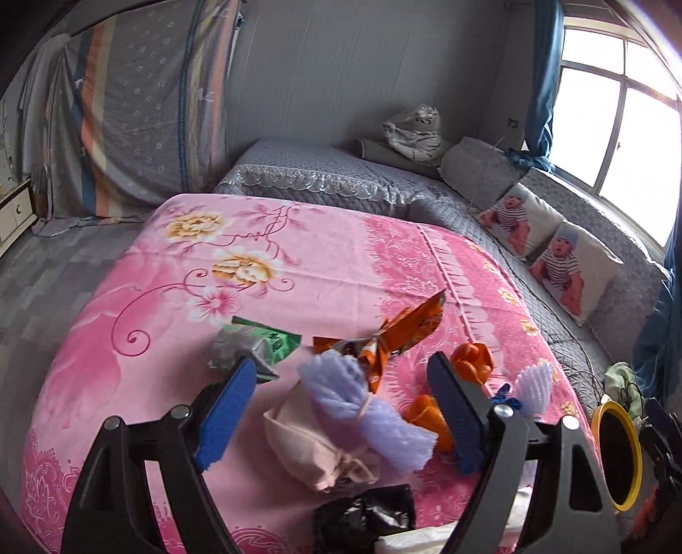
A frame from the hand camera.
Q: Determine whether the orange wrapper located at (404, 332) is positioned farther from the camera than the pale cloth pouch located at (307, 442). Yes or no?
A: yes
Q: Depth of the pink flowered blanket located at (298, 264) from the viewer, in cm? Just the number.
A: 36.0
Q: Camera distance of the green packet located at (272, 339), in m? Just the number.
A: 0.220
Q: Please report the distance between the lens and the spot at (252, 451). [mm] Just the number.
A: 167
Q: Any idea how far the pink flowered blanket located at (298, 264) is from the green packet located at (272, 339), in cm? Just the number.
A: 16.1
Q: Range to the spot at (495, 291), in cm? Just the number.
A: 42.2
